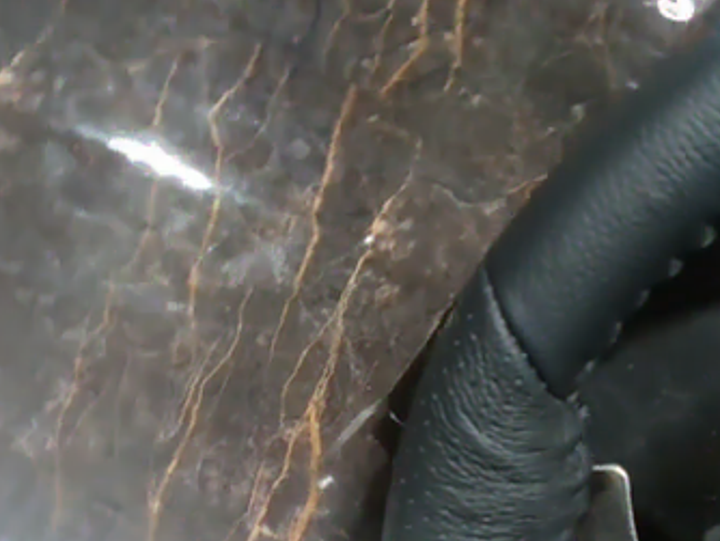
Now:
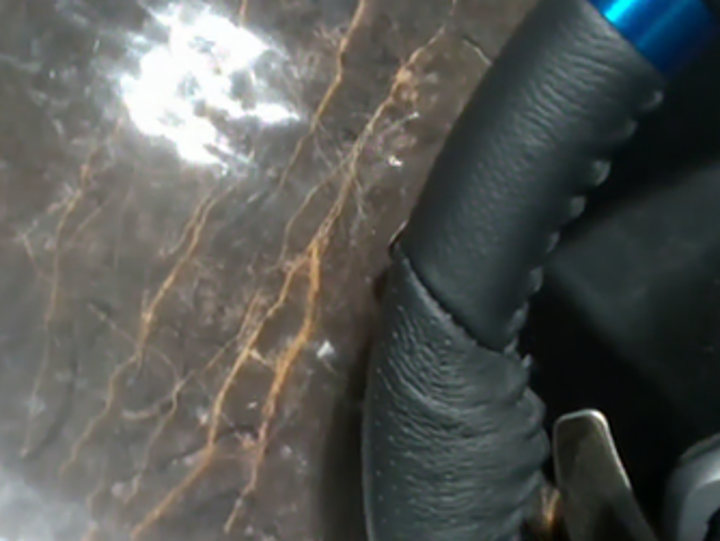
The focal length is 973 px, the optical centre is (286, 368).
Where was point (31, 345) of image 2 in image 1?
out of view
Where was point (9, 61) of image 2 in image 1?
out of view
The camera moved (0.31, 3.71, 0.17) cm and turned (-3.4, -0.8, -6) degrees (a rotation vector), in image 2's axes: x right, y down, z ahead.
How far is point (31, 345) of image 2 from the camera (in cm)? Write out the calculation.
Same point in image 1: out of view, so can't triangulate
Depth ≈ 29.7 cm
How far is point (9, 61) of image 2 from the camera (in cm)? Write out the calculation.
Same point in image 1: out of view, so can't triangulate
Depth ≈ 32.3 cm
